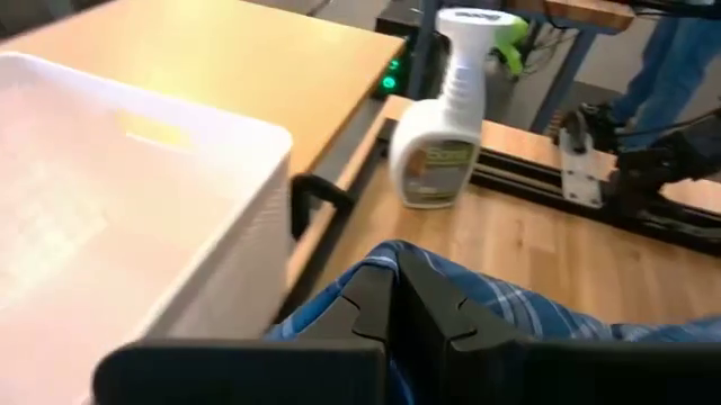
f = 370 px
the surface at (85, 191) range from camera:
0.407m.
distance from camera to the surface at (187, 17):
0.887m.
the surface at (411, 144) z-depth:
0.451m.
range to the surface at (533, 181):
0.564m.
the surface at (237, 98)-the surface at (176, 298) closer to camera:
The surface at (176, 298).
